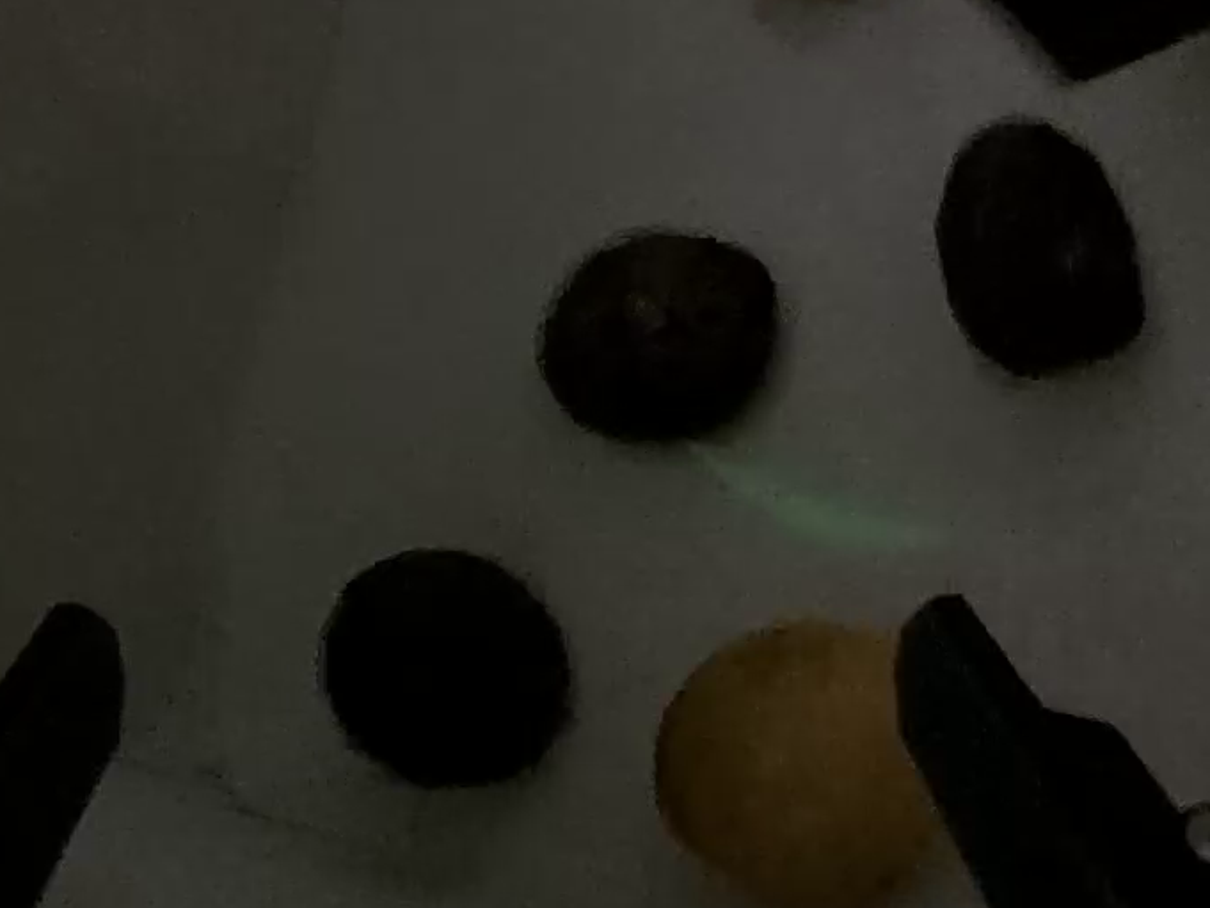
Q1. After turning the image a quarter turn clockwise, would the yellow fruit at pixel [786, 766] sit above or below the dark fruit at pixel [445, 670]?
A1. below

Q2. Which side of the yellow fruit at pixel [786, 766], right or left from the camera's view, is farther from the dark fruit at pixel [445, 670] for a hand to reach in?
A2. right

